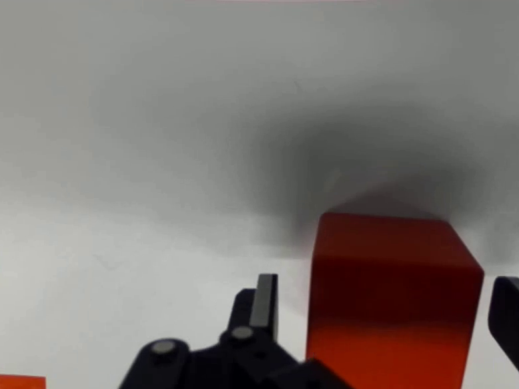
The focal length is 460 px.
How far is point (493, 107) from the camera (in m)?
0.16
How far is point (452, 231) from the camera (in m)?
0.16
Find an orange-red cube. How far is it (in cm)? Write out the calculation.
Position in the image: (395, 361)
Edge pixels: (309, 301), (476, 313)
Apparent span = √((476 − 309)² + (313 − 301)²) = 167 px
True span ≈ 5.0 cm
Depth = focal length × true span / apparent span = 460 × 5.0 / 167 = 13.8 cm
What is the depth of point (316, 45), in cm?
16.1
